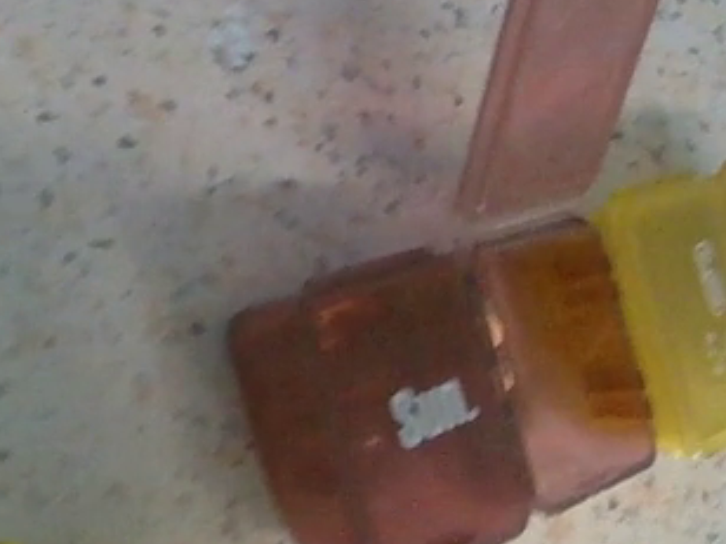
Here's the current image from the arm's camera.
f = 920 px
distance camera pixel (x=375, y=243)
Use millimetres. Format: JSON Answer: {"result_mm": 146}
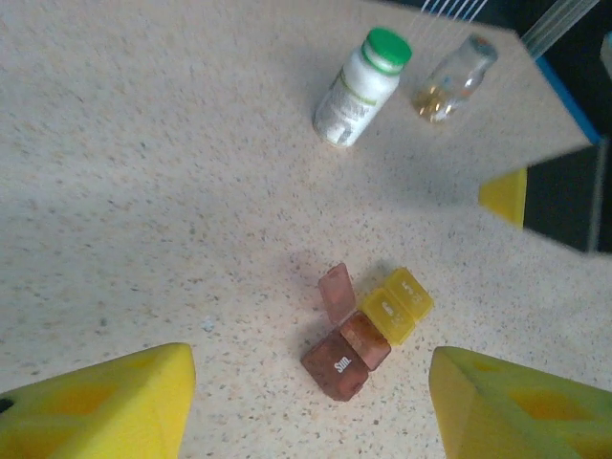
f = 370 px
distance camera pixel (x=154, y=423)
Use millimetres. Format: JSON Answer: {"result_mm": 73}
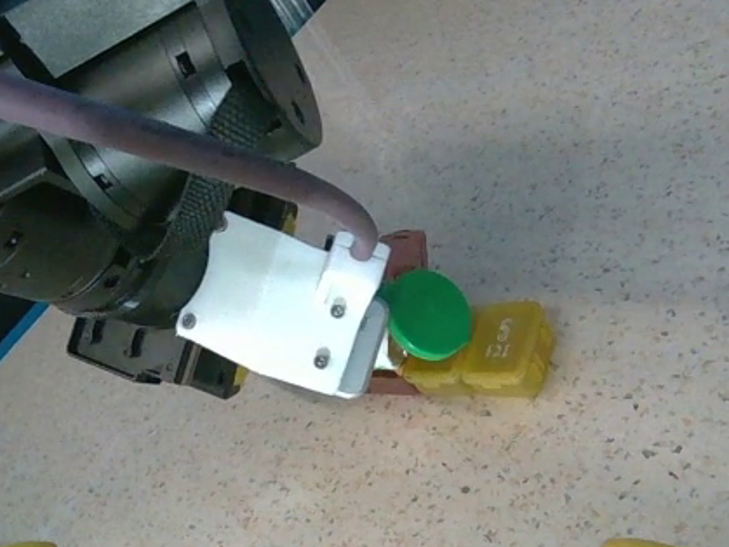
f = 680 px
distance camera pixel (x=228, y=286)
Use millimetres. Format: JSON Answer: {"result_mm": 258}
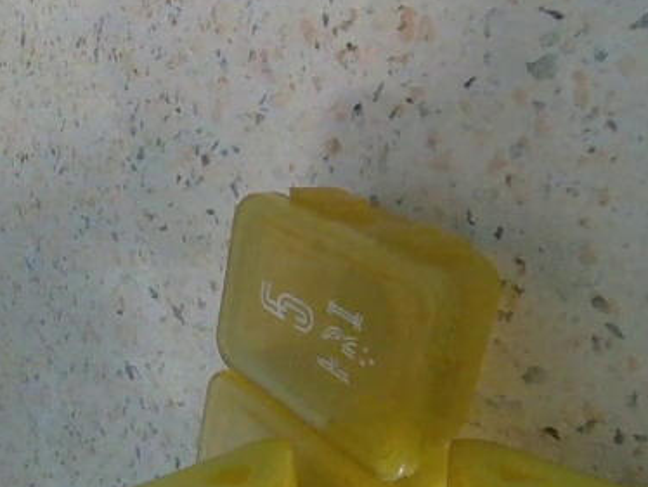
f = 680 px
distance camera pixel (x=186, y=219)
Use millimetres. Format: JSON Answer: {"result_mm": 159}
